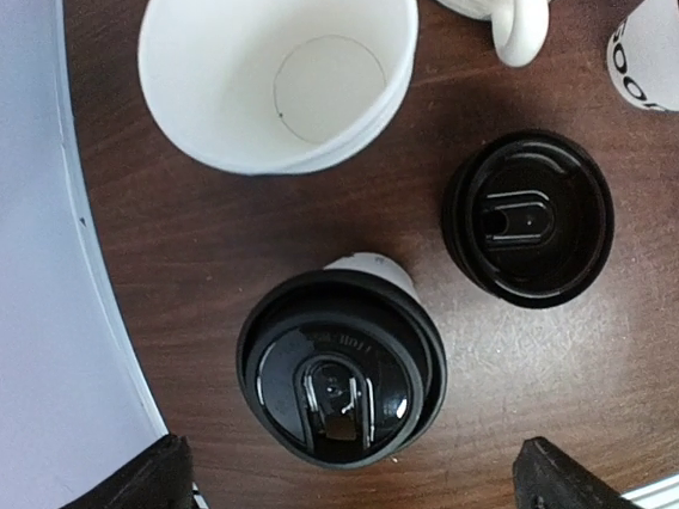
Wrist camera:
### How much distance separates the camera from the loose black lid at (528, 214)? Give it in cm.
I'd say 19.3 cm.

### Report the depth value at the point at (80, 251). Give it in cm.
Estimated at 33.1 cm.

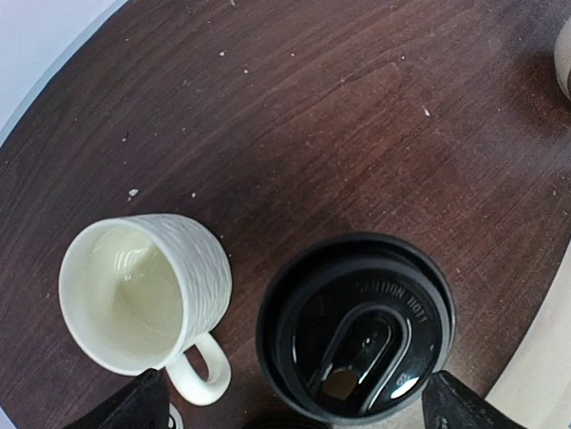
### How much distance separates the camera from the mug at (144, 292)? Give it in cm.
I'd say 23.7 cm.

### Report the depth value at the takeout coffee at (356, 326). Give it in cm.
Estimated at 11.5 cm.

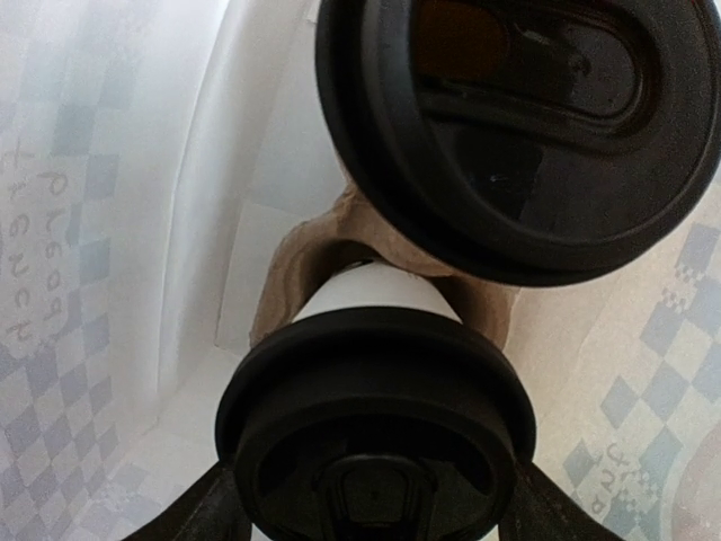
### How much distance separates the camera from the point at (506, 500)? Give it in cm.
I'd say 7.6 cm.

### Report the depth value at the point at (332, 522). Give it in cm.
Estimated at 7.7 cm.

